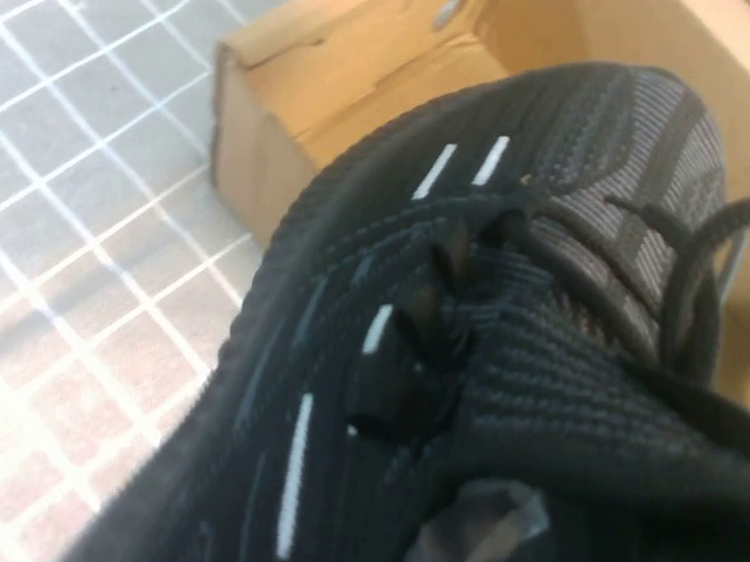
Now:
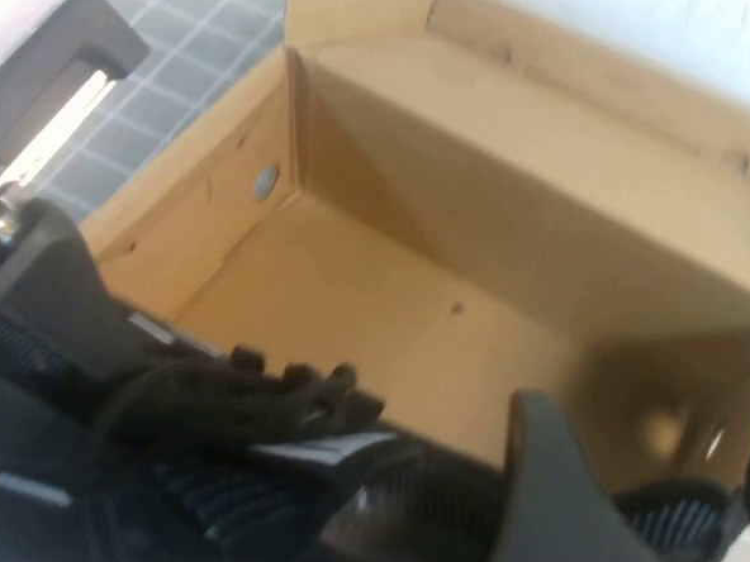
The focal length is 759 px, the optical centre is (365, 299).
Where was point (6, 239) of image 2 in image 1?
moved
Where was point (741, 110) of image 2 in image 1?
out of view
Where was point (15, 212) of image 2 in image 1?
moved
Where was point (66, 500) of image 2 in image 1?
moved
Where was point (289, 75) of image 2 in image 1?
out of view
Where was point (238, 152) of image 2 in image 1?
out of view
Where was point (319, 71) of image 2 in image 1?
out of view
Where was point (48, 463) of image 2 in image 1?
moved
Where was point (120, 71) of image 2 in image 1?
moved
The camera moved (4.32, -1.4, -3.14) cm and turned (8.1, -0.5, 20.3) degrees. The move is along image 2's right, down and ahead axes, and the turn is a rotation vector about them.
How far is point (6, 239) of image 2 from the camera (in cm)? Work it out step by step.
In image 1: it moved, so can't triangulate
Estimated depth ≈ 14.7 cm
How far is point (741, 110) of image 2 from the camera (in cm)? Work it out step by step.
In image 1: out of view, so can't triangulate
Estimated depth ≈ 52.0 cm
